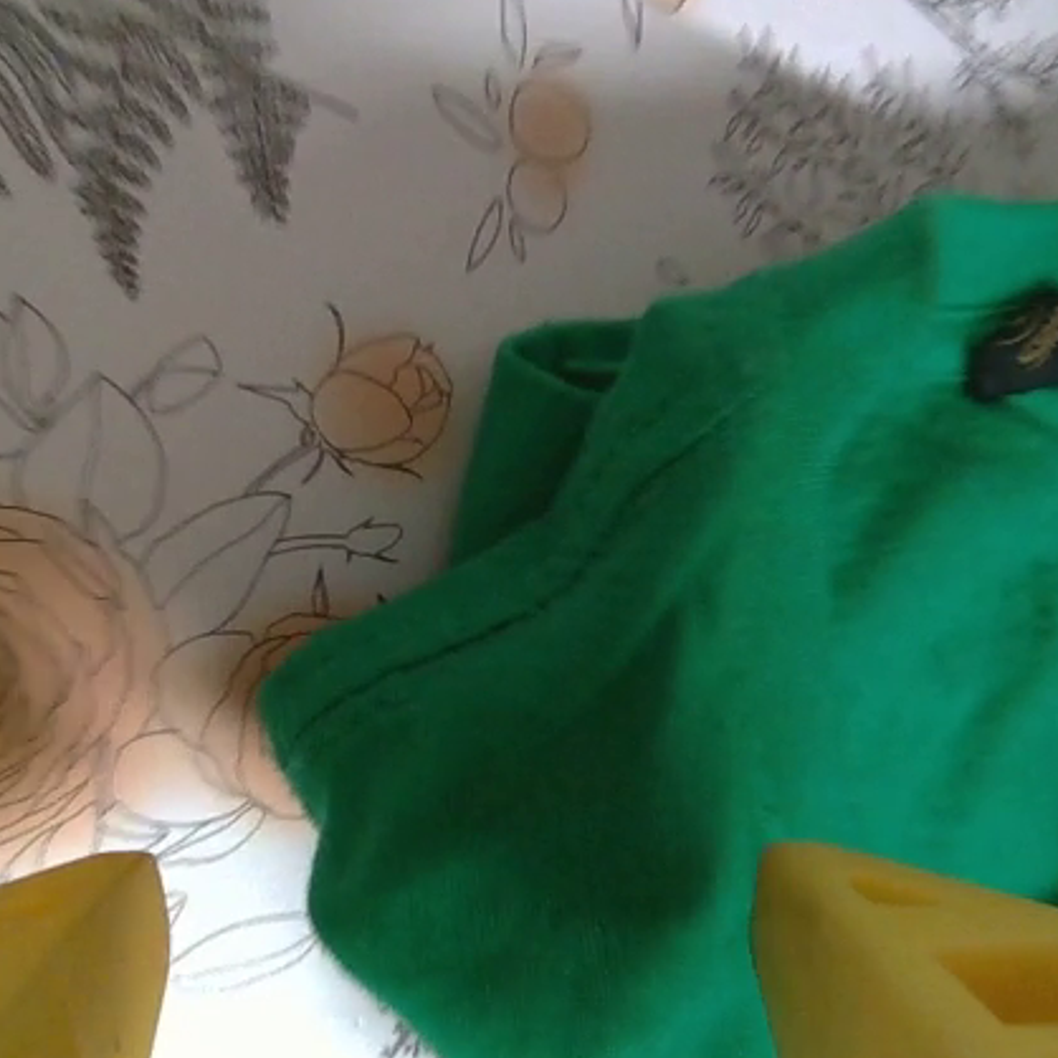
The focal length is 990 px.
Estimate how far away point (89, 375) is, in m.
0.106
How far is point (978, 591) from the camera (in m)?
0.143
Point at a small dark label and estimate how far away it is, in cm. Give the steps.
Location: (1021, 340)
Edges: (1021, 392), (1032, 289)
Span in the image = √((1032 - 1021)² + (392 - 289)²) = 104 px
Actual span ≈ 1.5 cm
Distance = focal length × actual span / span in the image = 990 × 1.5 / 104 = 14.3 cm
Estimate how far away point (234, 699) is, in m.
0.118
